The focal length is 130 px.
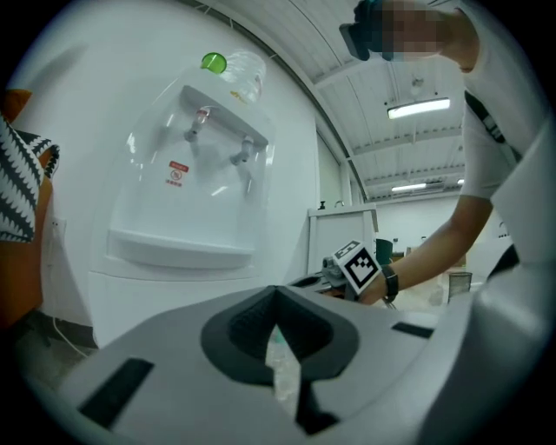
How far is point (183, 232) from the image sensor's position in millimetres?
190

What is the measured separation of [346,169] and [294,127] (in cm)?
231.1

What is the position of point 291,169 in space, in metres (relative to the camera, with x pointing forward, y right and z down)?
(0.943, 0.104, -0.404)

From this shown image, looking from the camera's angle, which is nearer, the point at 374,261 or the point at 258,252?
the point at 374,261

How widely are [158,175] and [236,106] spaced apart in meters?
0.23

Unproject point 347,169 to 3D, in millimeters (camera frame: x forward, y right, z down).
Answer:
(2856, 1716, -1291)

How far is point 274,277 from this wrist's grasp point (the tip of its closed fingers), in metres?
0.66

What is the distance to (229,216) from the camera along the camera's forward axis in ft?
0.86

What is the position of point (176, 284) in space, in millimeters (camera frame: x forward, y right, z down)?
(152, -146, 90)

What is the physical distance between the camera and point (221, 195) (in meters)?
0.25

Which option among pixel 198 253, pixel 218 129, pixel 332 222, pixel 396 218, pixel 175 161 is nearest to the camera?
pixel 198 253

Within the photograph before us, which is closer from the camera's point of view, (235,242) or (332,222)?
(235,242)

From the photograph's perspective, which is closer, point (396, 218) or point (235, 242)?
point (235, 242)

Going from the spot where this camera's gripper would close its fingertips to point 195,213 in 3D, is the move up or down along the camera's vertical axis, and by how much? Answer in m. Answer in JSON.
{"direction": "up", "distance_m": 0.070}

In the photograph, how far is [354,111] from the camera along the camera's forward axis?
1.76 m

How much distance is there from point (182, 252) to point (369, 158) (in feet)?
13.54

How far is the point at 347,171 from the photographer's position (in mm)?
2813

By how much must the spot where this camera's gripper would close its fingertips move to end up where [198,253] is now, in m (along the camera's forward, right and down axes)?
(0.051, -0.116, -0.011)

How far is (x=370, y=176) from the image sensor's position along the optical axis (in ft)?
11.78

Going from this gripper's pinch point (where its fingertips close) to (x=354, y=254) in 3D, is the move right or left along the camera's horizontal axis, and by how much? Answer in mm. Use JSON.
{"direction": "right", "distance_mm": 119}

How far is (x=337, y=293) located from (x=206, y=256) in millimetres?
223

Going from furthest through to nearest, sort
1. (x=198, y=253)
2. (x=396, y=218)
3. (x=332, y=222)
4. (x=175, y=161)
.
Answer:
(x=396, y=218), (x=332, y=222), (x=175, y=161), (x=198, y=253)

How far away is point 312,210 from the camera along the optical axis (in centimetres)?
102.9

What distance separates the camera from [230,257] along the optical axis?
209 mm

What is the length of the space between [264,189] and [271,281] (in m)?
0.56

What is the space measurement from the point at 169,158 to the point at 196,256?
0.17 metres

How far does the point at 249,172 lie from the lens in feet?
1.01
